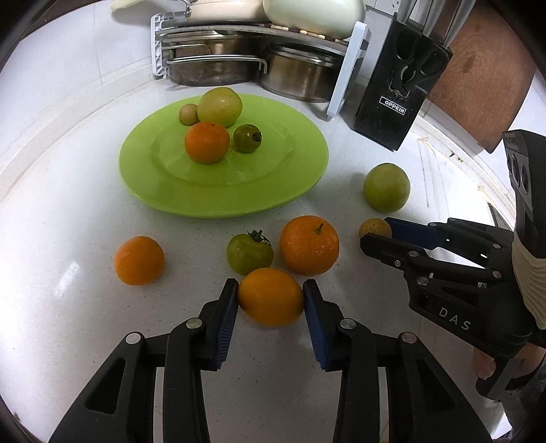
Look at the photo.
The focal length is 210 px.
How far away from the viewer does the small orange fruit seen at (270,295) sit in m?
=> It's 0.101 m away.
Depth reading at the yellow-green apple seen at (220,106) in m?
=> About 0.189 m from the camera.
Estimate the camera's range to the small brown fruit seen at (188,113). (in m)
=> 0.201 m.
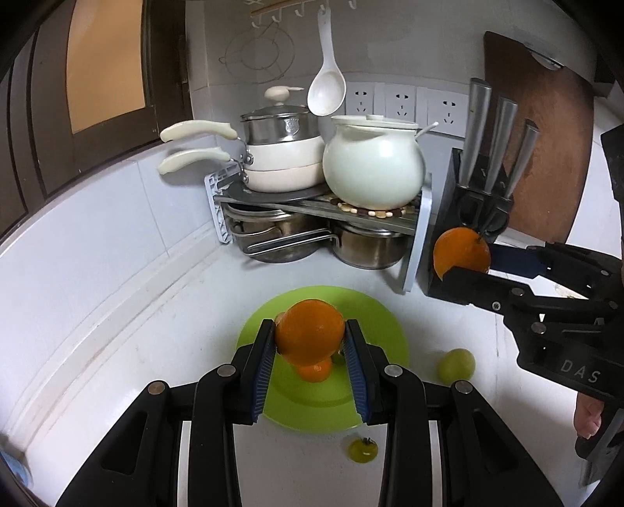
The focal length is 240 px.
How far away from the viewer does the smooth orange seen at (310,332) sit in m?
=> It's 0.103 m away.
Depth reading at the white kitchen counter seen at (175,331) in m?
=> About 0.327 m from the camera.
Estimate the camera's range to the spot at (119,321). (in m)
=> 0.316 m.
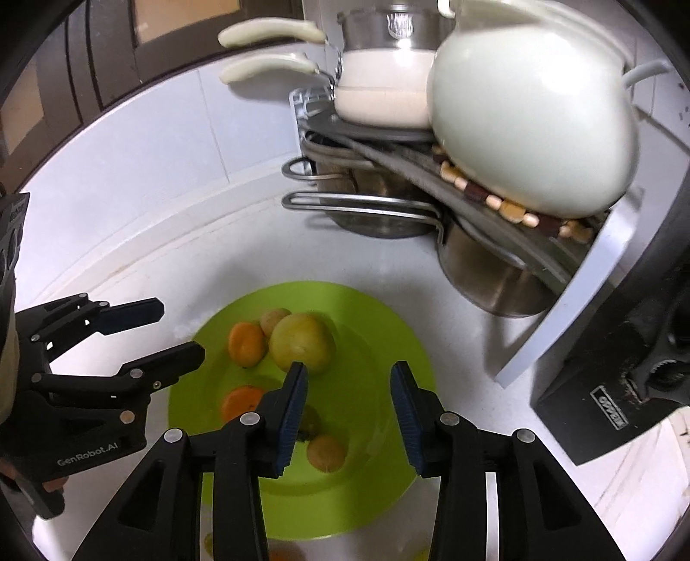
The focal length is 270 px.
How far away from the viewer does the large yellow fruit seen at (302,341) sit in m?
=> It's 0.180 m away.
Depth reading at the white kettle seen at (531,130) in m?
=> About 0.083 m from the camera.
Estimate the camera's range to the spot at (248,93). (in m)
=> 0.273 m.
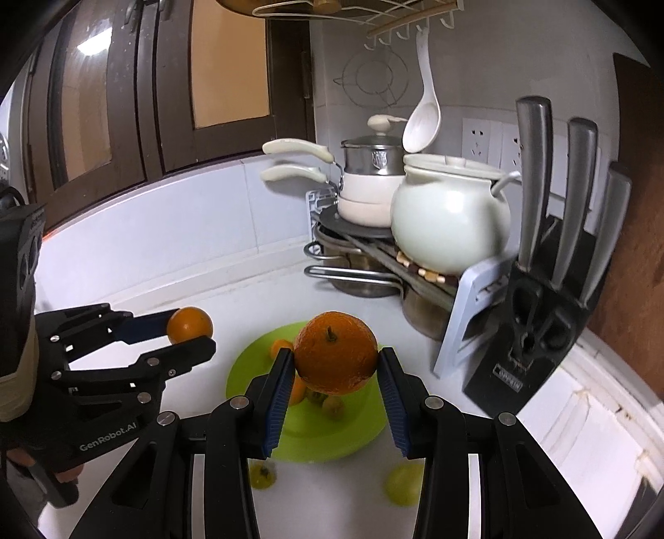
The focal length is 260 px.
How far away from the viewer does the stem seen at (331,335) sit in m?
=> It's 0.104 m away.
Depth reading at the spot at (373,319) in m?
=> About 0.421 m from the camera.
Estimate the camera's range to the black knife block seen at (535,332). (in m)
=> 0.169 m.
